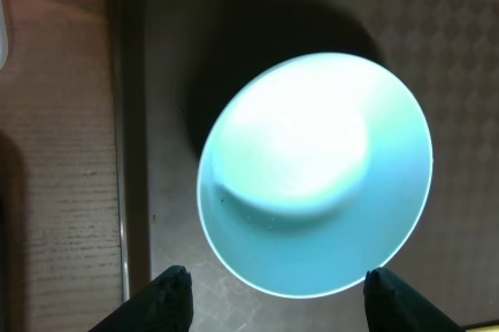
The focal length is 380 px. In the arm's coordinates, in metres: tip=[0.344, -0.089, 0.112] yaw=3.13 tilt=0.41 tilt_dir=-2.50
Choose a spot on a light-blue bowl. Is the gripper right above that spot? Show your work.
Light-blue bowl: at (316, 167)
Spot straight below the gripper: (213, 184)
Error right in the picture ≈ 0.065 m
Error up in the picture ≈ -0.001 m
Picture right, in the arm's axes = (cos(yaw), sin(yaw)) = (cos(3.13), sin(3.13)) = (-1.000, 0.012)
Picture up, in the arm's axes = (-sin(yaw), cos(yaw)) = (-0.012, -1.000)
Move = error right * picture right + error up * picture up = 0.065 * (-1.000, 0.012) + (-0.001) * (-0.012, -1.000) = (-0.065, 0.002) m
Goal = tip + move = (0.344, -0.089) + (-0.065, 0.002) = (0.279, -0.087) m
Distance to move = sqrt((-0.065)^2 + 0.002^2) = 0.065 m
Lined up (within 0.02 m)? 0.065 >= 0.02, so no
